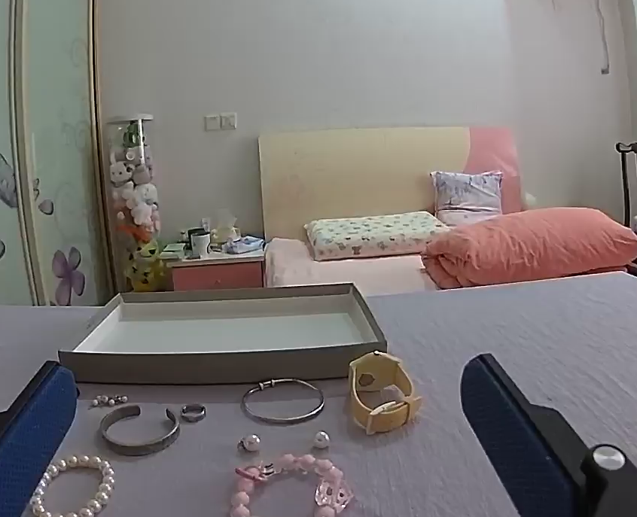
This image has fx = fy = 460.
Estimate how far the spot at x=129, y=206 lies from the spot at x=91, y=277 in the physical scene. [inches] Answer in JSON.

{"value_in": 16.2}

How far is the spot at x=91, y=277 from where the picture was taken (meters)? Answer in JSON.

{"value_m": 2.138}

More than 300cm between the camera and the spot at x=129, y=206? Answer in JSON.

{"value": false}

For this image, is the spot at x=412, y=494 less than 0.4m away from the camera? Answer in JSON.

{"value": true}

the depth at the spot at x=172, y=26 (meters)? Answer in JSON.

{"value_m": 2.223}

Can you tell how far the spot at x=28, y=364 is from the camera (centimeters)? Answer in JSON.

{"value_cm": 44.3}

